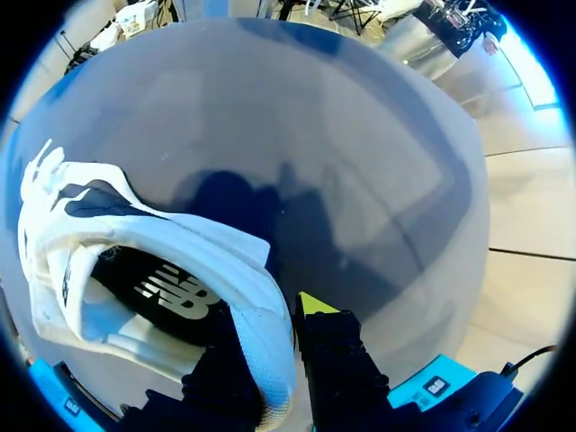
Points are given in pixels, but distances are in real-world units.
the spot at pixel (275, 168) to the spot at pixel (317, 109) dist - 8.1 centimetres
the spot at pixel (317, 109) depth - 17.0 centimetres
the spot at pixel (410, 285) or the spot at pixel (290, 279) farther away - The spot at pixel (410, 285)
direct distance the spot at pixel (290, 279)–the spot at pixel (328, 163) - 11.4 centimetres
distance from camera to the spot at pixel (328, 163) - 17.3 centimetres
